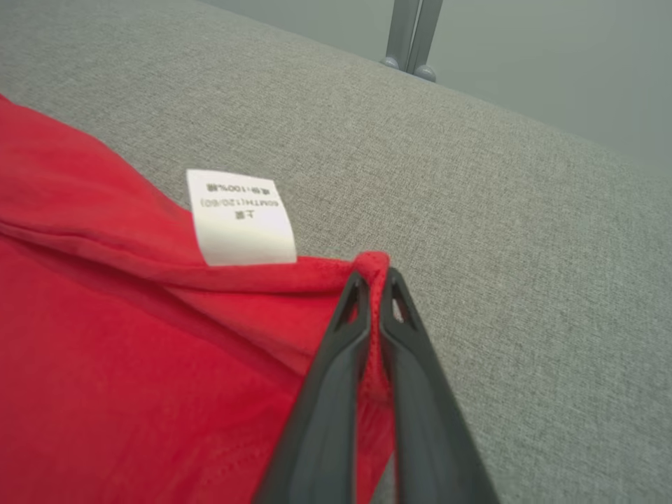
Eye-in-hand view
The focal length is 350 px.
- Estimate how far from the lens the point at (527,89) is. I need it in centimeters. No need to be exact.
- 49 centimeters.
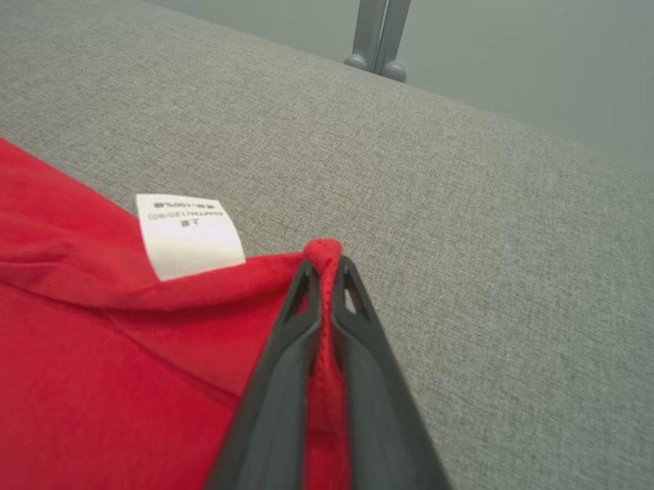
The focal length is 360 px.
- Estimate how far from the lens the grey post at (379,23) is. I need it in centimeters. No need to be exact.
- 50 centimeters.
